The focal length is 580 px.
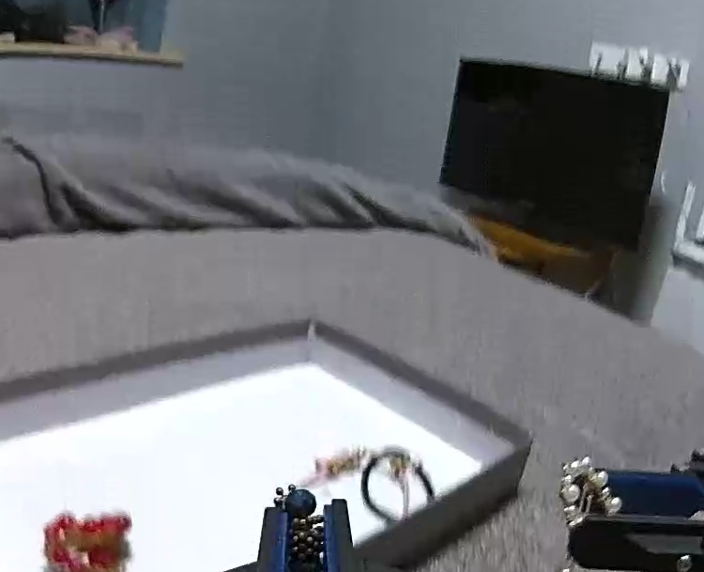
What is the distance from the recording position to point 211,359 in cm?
36.4

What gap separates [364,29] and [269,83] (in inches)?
19.61

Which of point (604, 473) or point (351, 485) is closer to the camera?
point (604, 473)

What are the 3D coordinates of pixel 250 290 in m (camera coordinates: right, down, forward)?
(-0.101, 0.004, 0.574)

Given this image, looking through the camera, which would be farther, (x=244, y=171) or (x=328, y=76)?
(x=328, y=76)

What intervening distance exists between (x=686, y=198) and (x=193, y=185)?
3.959 ft

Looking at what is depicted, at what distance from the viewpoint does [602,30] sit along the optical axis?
1.59 meters

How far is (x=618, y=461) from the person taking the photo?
0.35 meters

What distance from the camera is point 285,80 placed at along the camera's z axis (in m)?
2.60

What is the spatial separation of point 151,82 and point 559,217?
5.545 feet

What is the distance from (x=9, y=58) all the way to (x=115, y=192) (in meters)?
1.66

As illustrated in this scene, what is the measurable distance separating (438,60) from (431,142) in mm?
333

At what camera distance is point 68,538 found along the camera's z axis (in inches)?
7.84

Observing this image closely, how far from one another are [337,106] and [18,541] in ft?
8.47

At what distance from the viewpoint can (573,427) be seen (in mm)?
395

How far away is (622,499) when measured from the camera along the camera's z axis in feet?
0.65

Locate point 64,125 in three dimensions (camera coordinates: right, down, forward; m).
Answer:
(-0.614, -0.374, 1.126)

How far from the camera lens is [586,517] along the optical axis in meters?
0.17

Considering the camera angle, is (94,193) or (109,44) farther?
(109,44)

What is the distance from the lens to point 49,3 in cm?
228.3

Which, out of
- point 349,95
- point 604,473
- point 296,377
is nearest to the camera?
point 604,473

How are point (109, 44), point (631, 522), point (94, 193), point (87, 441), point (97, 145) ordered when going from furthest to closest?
point (109, 44)
point (97, 145)
point (94, 193)
point (87, 441)
point (631, 522)

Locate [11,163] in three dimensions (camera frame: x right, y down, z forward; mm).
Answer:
(-446, -181, 670)
